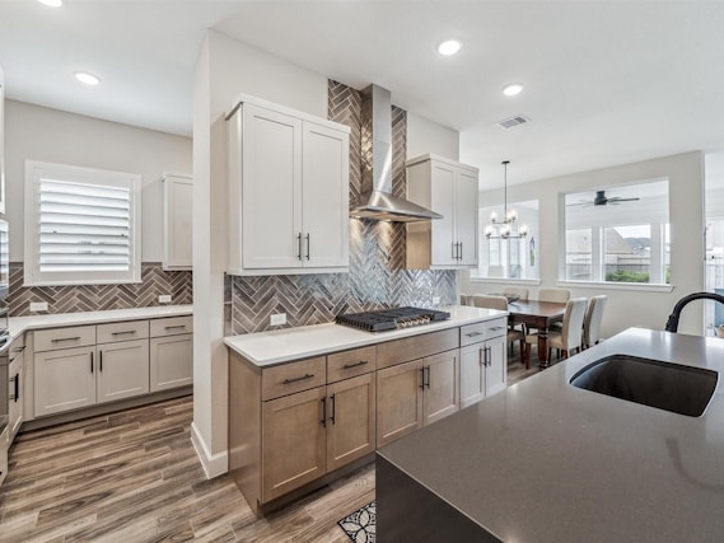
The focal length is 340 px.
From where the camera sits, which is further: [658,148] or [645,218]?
[645,218]

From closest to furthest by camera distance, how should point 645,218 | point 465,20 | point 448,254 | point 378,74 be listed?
1. point 465,20
2. point 378,74
3. point 448,254
4. point 645,218

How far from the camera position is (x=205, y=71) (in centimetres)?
238

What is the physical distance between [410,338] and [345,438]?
0.80 m

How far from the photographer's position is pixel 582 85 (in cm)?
307

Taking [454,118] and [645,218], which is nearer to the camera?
[454,118]

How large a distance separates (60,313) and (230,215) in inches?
96.4

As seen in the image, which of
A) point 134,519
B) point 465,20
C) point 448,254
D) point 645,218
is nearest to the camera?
point 134,519

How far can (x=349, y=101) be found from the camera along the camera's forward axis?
120 inches

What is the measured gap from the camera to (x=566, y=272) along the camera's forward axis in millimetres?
6526

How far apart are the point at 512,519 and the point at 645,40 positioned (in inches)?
128

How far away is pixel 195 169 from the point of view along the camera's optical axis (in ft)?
8.67

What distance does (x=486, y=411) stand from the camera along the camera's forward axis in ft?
3.63

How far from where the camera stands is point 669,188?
5.12 metres

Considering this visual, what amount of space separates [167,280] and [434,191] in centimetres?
312

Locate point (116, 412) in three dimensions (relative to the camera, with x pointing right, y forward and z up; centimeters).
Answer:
(-230, 317, -132)

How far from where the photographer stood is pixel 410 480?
0.76m

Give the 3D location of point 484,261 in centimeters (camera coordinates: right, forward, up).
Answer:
(310, 869, 26)

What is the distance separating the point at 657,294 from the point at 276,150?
19.7 feet

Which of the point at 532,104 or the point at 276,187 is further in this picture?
the point at 532,104

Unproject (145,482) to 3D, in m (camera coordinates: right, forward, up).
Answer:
(-1.39, 2.18, -1.36)

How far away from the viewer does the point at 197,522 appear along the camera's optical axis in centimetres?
187

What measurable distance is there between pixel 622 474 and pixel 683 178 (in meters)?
6.10
